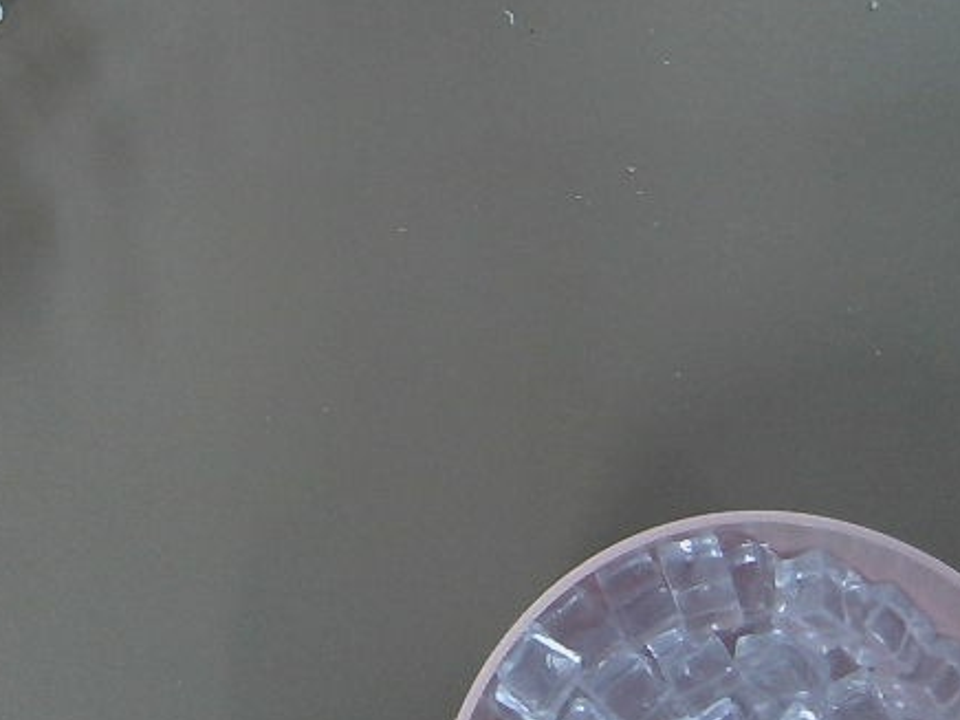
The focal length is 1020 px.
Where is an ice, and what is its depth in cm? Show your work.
Location: (536, 674)
Opposite edges: (511, 718), (557, 643)
Size in pixels = √((557 - 511)² + (718 - 643)²) = 88 px
Real size ≈ 2.7 cm
Depth = focal length × real size / size in pixels = 1020 × 2.7 / 88 = 31.3 cm
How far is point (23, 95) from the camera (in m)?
0.448
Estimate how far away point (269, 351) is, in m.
0.419
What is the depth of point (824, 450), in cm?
39.9
